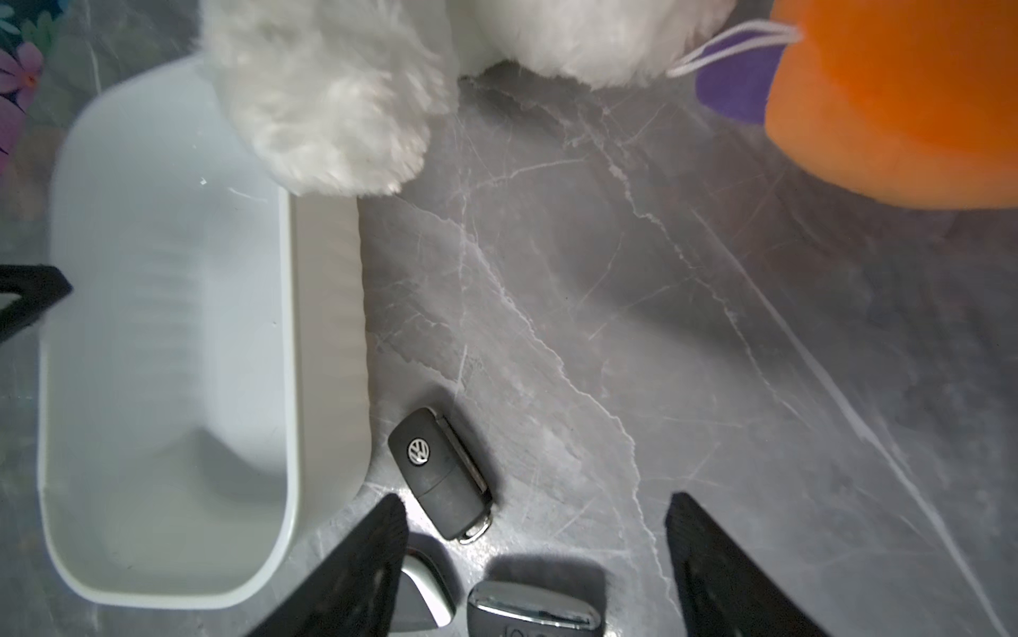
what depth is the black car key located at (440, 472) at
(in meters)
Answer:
0.19 m.
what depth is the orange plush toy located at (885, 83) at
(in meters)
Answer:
0.11 m.
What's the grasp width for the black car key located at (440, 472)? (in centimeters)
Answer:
3 cm.
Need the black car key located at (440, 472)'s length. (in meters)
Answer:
0.07 m.
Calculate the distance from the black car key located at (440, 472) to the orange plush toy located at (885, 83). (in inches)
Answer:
9 in.
